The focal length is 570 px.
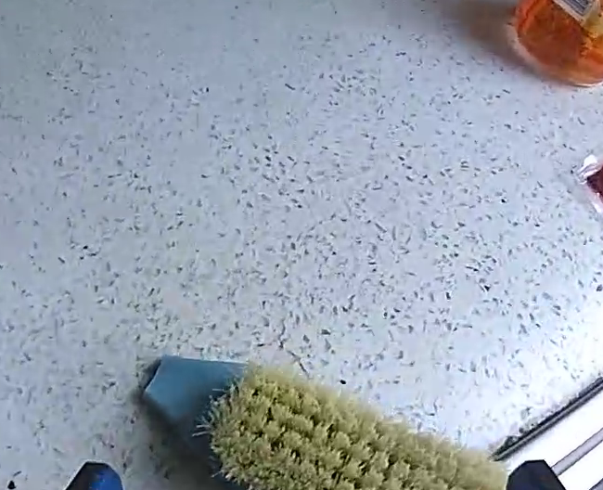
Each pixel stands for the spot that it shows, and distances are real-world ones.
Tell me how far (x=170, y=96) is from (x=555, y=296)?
18.6 cm

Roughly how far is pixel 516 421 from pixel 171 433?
0.121 meters

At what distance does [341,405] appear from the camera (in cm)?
15.5

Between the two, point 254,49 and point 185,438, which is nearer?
point 185,438

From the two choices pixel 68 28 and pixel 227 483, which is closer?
pixel 227 483

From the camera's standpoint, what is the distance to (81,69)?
9.70 inches

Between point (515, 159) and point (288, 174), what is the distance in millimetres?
109

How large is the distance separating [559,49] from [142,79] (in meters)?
0.221

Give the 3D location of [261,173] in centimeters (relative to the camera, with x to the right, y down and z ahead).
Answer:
(-1.6, -2.9, 22.7)

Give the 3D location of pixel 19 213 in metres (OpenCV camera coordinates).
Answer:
(-0.110, -0.015, 0.203)

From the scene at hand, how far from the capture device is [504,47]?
29.8 centimetres

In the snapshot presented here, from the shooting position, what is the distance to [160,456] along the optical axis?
166 mm

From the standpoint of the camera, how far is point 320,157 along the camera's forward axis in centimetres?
23.5

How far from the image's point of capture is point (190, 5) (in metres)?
0.279

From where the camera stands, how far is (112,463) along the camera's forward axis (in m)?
0.163

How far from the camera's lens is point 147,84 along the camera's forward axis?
245 millimetres

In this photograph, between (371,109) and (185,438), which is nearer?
(185,438)

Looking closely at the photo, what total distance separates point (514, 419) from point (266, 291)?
0.101 metres

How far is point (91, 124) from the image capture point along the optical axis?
0.753 feet

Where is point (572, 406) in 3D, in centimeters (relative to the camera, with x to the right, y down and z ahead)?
(10.3, 5.9, 19.2)

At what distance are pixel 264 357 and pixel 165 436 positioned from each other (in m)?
0.042
